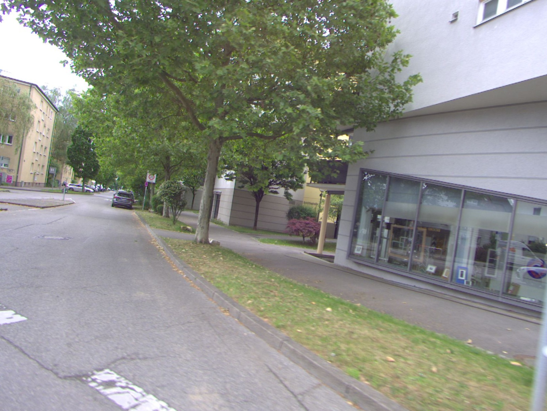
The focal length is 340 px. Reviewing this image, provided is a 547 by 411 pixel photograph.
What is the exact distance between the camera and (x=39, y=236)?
9634 millimetres

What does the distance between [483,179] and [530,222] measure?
5.49 feet

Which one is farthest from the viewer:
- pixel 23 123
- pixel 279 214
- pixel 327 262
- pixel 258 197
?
pixel 23 123

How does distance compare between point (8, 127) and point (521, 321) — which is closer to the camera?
point (521, 321)

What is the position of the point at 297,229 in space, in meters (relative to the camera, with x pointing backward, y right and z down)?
(-20.59, 1.53, 1.45)

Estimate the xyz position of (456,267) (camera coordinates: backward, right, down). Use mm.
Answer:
(-9430, 5257, 1721)

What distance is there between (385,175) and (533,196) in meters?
4.22

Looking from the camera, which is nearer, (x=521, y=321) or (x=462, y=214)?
(x=521, y=321)

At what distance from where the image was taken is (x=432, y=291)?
32.1 ft

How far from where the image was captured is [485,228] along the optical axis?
874cm

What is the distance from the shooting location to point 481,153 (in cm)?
938

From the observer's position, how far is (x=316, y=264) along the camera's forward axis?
40.2 ft

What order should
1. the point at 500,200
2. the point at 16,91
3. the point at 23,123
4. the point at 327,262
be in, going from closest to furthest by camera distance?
the point at 500,200 → the point at 327,262 → the point at 16,91 → the point at 23,123

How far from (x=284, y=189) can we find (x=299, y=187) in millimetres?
4714

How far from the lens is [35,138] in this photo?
49.3 meters

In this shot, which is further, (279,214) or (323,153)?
(279,214)

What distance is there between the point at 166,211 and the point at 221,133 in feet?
55.1

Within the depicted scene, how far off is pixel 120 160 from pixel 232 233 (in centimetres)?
2179

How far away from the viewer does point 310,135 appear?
6918 millimetres

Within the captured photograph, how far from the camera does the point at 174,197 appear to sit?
62.2 feet

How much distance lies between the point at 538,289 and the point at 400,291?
4.79 metres

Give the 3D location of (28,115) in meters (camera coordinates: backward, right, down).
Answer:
(-39.51, -27.53, -9.72)

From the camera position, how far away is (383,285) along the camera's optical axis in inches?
387
